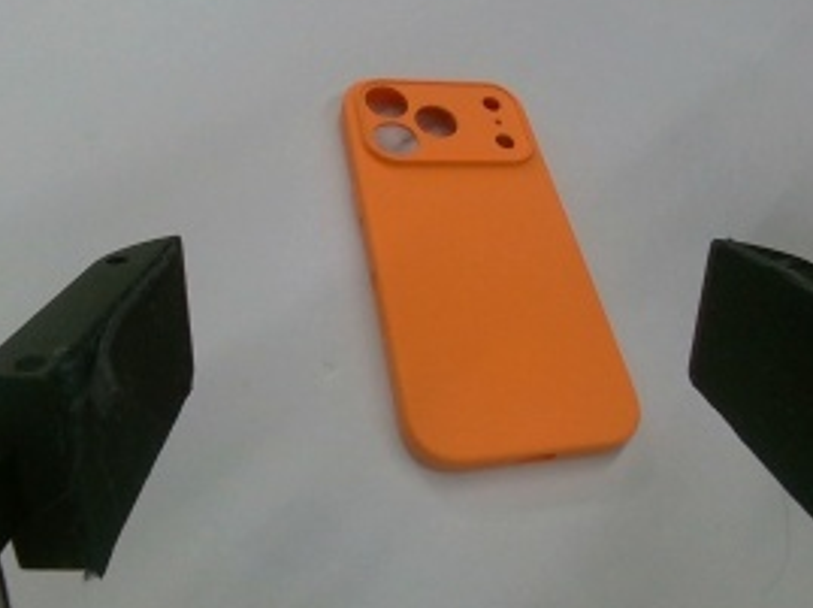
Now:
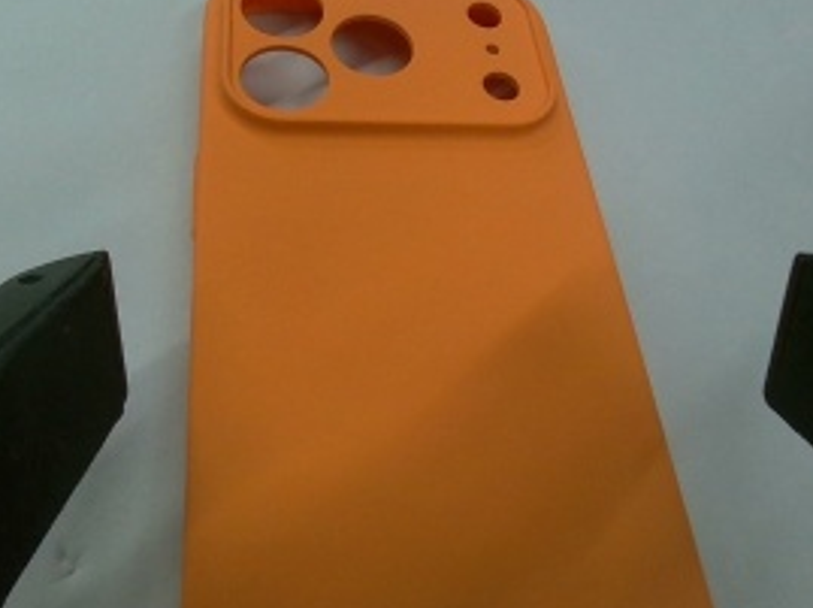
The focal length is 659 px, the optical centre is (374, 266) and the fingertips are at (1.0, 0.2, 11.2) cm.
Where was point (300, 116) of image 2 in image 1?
[405, 157]
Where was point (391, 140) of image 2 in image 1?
[454, 170]
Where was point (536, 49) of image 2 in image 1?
[520, 121]
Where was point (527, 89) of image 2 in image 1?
[518, 142]
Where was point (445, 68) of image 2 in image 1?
[475, 132]
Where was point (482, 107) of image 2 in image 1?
[496, 152]
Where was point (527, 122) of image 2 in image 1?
[520, 159]
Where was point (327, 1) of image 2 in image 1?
[410, 98]
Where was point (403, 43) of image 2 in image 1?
[452, 120]
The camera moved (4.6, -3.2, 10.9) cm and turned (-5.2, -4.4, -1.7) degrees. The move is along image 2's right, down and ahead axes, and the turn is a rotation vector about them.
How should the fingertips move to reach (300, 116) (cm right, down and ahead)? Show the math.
In image 1: (405, 157)
Lens distortion: small
With the camera's turn undone = (405, 157) rotated by (5.2, 4.4, 1.7) degrees = (461, 95)
Shift in x = 461 - 300 = 161 px
Pixels from centre = 461 - 374 = 87 px
Depth = (focal length * move right - pixels from centre * move ahead) / shift = (659 * 4.6 - 87 * 10.9) / 161 = (3031.4 - 948.3) / 161 = 2083.1 / 161 = 12.9 cm
Right of the camera = (x - centre x) * depth / focal length = (300 - 374) * 12.9 / 659 = -1.4 cm
Down from the camera = (y - centre y) * depth / focal length = (116 - 266) * 12.9 / 659 = -2.9 cm
Offset = (right, down, depth) - fingertips = (-1.4, -2.9, 12.9) - (1.0, 0.2, 11.2) = (-2.4, -3.1, 1.7) cm
Between the fingers? no
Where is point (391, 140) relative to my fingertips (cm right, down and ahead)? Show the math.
In image 1: (454, 170)
Lens distortion: small
With the camera's turn undone = (454, 170) rotated by (5.2, 4.4, 1.7) degrees = (512, 110)
Shift in x = 512 - 391 = 121 px
Pixels from centre = 512 - 374 = 138 px
Depth = (focal length * move right - pixels from centre * move ahead) / shift = (659 * 4.6 - 138 * 10.9) / 121 = (3031.4 - 1504.2) / 121 = 1527.2 / 121 = 12.6 cm
Right of the camera = (x - centre x) * depth / focal length = (391 - 374) * 12.6 / 659 = 0.3 cm
Down from the camera = (y - centre y) * depth / focal length = (140 - 266) * 12.6 / 659 = -2.4 cm
Offset = (right, down, depth) - fingertips = (0.3, -2.4, 12.6) - (1.0, 0.2, 11.2) = (-0.7, -2.6, 1.4) cm
Between the fingers? no
